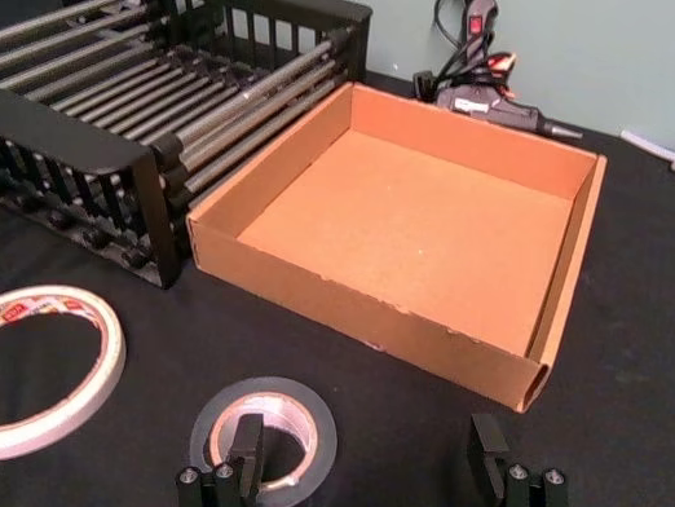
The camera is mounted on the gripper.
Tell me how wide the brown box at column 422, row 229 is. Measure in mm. 203mm.
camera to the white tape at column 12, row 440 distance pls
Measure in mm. 216mm.
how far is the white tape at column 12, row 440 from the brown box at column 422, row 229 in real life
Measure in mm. 252mm.
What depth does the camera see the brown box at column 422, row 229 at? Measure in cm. 34.3cm.
